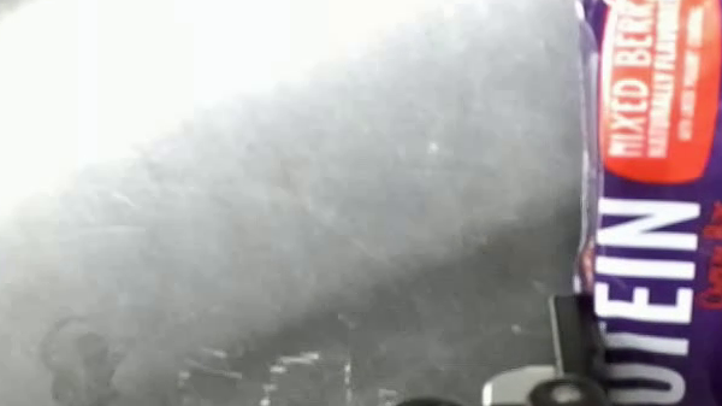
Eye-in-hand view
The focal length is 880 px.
Operator: I'd like the distance from the camera to point (501, 182). Reply in plain English.
Robot: It's roughly 18.4 centimetres from the lens.
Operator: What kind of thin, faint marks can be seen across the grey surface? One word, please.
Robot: Scratches
Operator: Which is nearer in depth, point (372, 274) or the purple snack at (676, 169)? Reply in plain English.
Robot: The purple snack at (676, 169) is the nearer one.
Operator: In this picture, how far from the camera is point (521, 166)? Reply in plain English.
Robot: Looks like 18.2 centimetres.
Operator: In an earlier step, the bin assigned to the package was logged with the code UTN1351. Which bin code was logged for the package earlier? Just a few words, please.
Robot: Bin code UTN1351
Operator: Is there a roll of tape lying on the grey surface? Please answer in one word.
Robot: No
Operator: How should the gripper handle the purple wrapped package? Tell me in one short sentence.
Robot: Grip it gently by its sides so the wrapper and contents aren't crushed.
